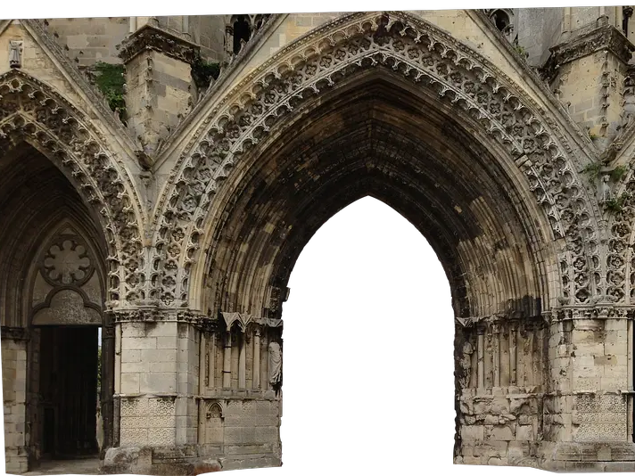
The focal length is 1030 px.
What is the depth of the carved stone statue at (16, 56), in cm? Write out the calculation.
Edges: (16, 40), (15, 68)
Physical size ≈ 36.5 cm
Apparent size = √((16 − 15)² + (68 − 40)²) = 28 px
Depth = focal length × physical size / apparent size = 1030 × 36.5 / 28 = 1342.7 cm
